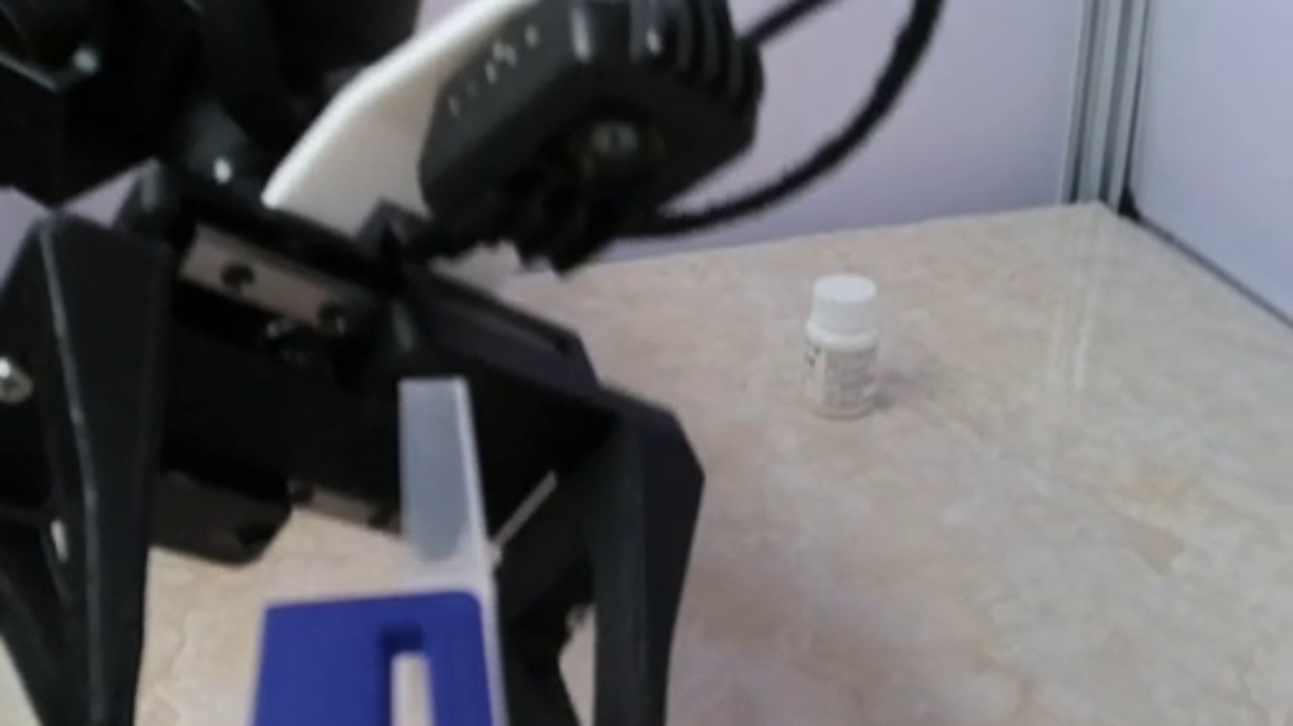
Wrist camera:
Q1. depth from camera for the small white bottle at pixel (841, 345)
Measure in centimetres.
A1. ~56.9 cm

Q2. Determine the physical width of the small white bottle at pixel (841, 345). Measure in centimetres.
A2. ~3.3 cm

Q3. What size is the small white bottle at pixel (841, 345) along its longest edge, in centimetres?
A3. ~6.5 cm

